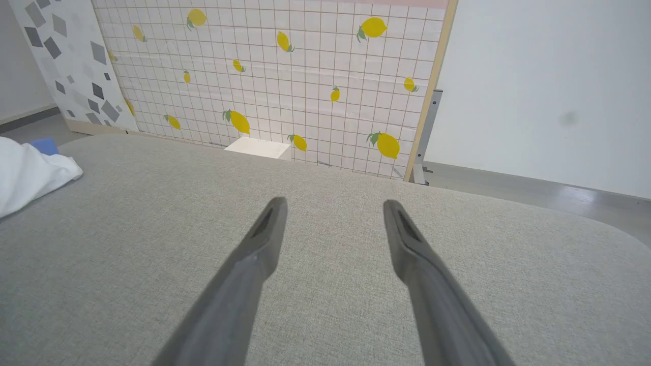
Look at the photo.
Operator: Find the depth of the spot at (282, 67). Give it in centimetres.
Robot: 85 cm.
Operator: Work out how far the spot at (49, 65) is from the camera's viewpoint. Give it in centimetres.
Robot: 111 cm.
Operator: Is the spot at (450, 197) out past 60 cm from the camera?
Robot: No.
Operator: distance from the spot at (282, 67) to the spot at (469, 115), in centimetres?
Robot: 71 cm.
